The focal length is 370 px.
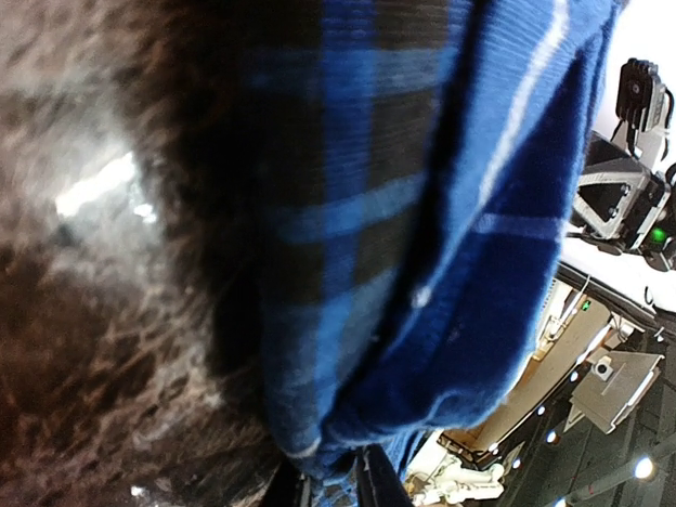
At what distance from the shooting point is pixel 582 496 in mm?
2851

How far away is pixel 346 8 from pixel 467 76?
14 mm

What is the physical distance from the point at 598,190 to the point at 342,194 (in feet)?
0.941

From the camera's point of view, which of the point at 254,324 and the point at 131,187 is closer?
the point at 131,187

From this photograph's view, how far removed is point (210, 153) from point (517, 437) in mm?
4567

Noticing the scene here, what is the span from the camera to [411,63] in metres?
0.027

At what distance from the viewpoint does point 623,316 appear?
0.599 metres

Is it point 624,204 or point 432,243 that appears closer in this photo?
point 432,243

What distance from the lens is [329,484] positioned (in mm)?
68

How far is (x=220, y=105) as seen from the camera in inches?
1.20

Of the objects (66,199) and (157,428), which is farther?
(157,428)

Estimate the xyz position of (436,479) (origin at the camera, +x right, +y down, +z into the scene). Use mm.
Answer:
(267, 604, 849)

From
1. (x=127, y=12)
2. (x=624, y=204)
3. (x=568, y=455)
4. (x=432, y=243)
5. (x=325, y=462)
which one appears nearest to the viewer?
(x=127, y=12)

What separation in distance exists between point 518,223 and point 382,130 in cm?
2.4

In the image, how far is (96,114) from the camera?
0.022 meters

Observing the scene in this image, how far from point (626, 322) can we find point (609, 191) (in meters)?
0.566

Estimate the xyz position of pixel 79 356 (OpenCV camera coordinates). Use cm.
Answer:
(-2.5, 1.0, 2.9)

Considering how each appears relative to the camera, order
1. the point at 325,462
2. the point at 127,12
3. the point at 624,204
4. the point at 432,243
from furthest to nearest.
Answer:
the point at 624,204
the point at 325,462
the point at 432,243
the point at 127,12

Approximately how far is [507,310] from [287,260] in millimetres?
29

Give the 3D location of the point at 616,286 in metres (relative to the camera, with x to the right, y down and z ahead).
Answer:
(0.570, 0.067, 0.610)

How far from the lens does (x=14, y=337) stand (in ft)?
0.073

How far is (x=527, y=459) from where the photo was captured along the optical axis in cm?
343.0

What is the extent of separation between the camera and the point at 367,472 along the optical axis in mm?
62
